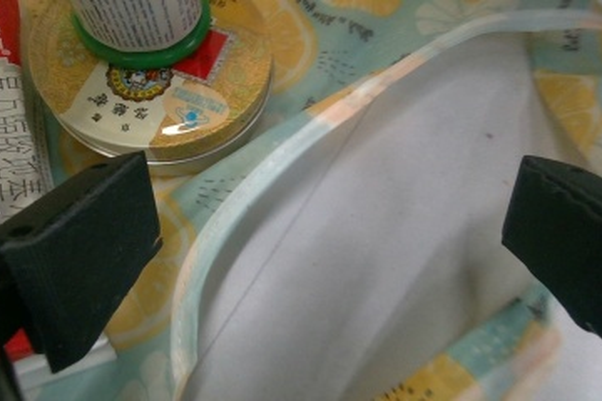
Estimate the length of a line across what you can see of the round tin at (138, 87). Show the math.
Actual size ≈ 6.5 cm
Edge pixels: (37, 88), (268, 86)
Apparent size = √((268 - 37)² + (88 - 86)²) = 231 px
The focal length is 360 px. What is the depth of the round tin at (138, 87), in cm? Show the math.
Distance = focal length · actual size / apparent size = 360 · 6.5 / 231 = 10.1 cm
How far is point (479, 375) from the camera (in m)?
0.099
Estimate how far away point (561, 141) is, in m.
0.152
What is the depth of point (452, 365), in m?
0.100
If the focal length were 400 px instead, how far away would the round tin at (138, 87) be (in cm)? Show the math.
Distance = focal length · actual size / apparent size = 400 · 6.5 / 231 = 11.3 cm
